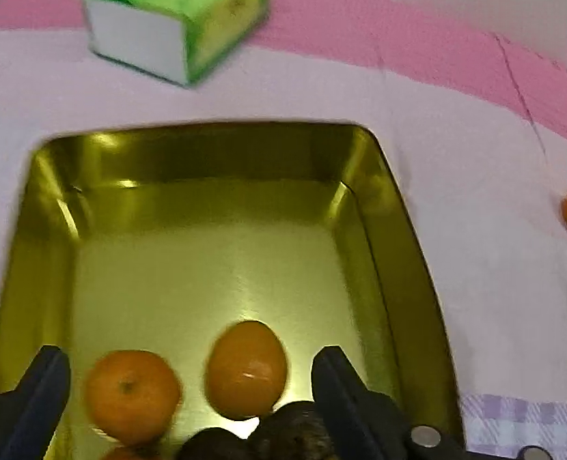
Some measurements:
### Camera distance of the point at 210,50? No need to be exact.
11 inches

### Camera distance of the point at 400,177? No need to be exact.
10 inches

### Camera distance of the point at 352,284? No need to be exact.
9 inches

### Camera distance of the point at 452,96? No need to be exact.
13 inches

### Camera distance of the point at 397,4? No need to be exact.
16 inches

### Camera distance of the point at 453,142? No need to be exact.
12 inches

